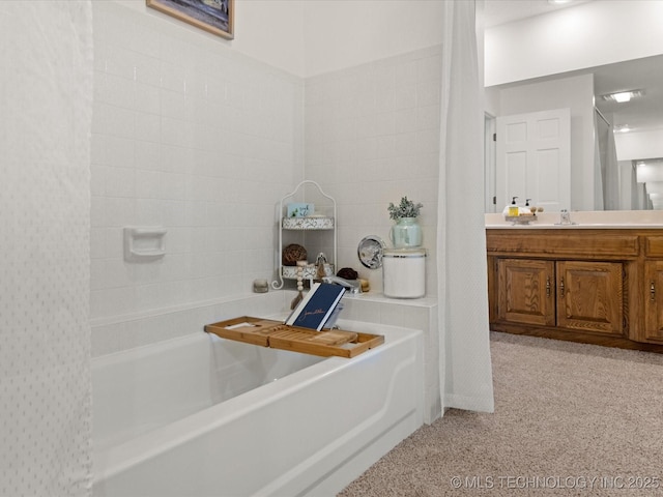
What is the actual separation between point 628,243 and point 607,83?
59.5 inches

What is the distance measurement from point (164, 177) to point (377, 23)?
140cm

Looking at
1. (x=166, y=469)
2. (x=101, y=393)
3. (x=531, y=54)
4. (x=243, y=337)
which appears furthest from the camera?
(x=531, y=54)

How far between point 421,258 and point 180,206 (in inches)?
44.9

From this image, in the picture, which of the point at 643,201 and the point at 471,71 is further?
the point at 643,201

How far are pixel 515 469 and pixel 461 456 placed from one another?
19cm

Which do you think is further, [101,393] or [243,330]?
[243,330]

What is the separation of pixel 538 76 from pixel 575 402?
2.90m

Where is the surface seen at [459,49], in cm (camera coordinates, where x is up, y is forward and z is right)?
(90, 214, 57)

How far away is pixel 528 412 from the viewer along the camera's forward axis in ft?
7.23

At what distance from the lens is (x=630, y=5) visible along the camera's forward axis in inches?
145

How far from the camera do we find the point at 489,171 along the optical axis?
4.36 meters

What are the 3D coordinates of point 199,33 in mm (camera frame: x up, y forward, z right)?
(994, 2203, -611)

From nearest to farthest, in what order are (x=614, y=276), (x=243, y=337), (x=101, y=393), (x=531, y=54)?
1. (x=101, y=393)
2. (x=243, y=337)
3. (x=614, y=276)
4. (x=531, y=54)

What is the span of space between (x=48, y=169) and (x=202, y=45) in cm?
160

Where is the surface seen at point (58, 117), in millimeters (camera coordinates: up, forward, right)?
(232, 845, -484)

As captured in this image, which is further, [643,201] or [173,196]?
[643,201]

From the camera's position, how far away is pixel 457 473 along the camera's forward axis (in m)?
1.67

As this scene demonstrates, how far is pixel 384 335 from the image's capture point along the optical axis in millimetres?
2027

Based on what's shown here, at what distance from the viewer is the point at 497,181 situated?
435cm

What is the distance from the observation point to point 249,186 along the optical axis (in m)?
2.48

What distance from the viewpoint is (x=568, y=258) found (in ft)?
11.3

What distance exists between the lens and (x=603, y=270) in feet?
10.9
